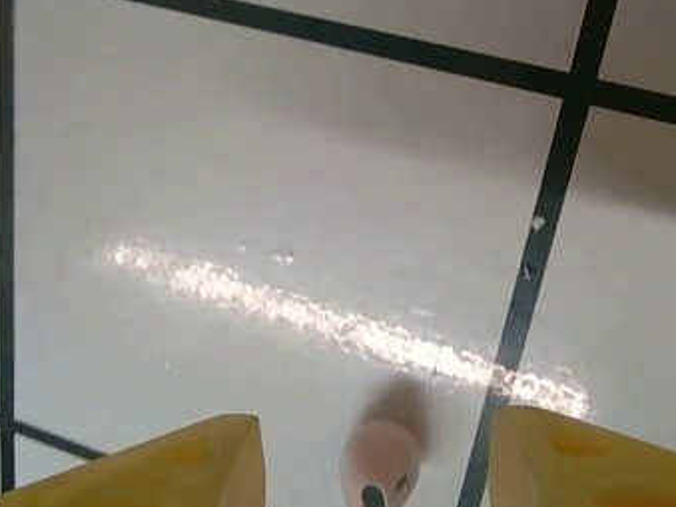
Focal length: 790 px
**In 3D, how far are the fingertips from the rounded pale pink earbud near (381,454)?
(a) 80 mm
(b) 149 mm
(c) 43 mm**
c

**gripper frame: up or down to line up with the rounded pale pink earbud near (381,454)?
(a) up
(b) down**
b

